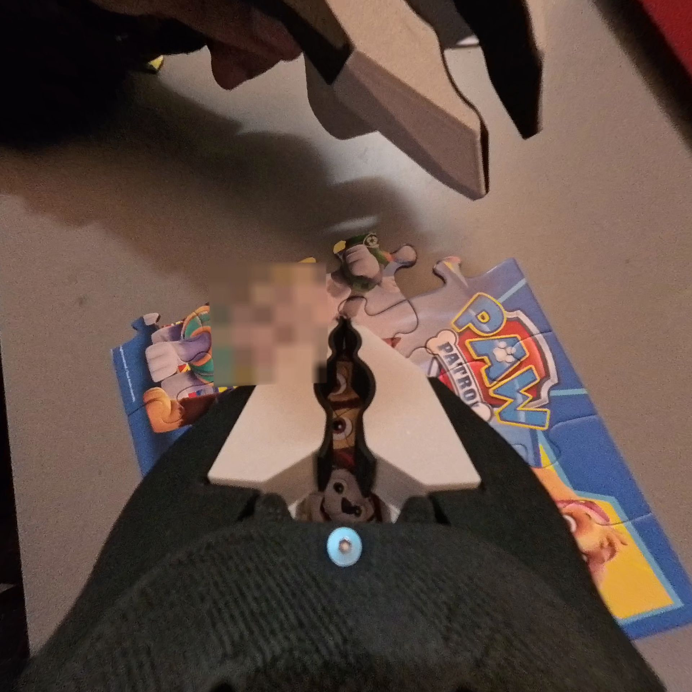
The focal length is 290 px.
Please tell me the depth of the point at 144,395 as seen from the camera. 6.8 inches
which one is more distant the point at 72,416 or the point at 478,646 the point at 72,416
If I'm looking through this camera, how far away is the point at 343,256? 6.6 inches
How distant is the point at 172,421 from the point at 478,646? 6.9 inches
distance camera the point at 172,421 6.6 inches
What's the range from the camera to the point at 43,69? 7.3 inches
